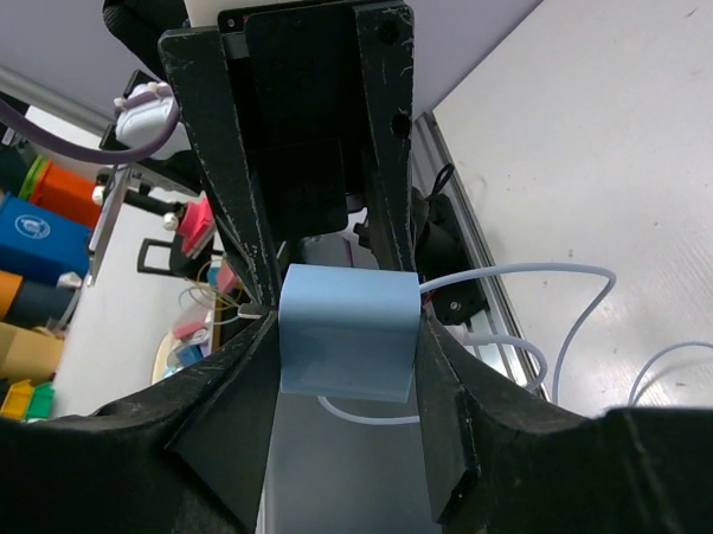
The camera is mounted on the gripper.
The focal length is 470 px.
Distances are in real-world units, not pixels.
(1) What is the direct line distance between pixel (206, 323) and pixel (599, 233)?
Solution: approximately 1199 mm
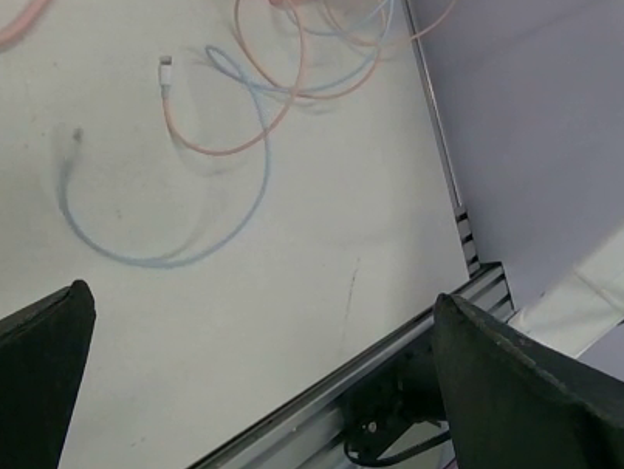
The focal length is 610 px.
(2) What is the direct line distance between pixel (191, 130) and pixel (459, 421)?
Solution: approximately 375 mm
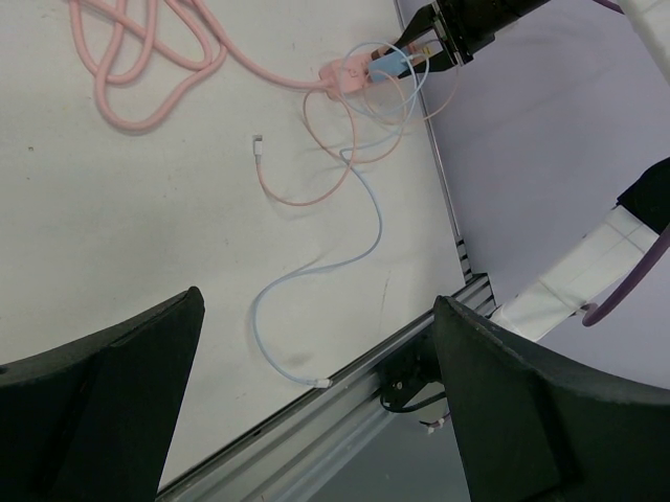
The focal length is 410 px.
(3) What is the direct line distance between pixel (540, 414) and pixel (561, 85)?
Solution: approximately 734 mm
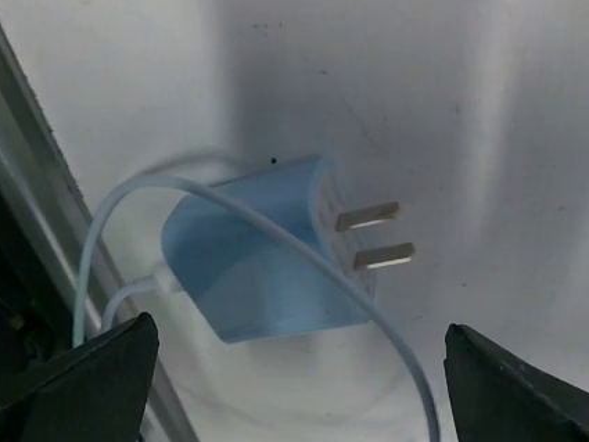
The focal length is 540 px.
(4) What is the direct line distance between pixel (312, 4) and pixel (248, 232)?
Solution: approximately 52 mm
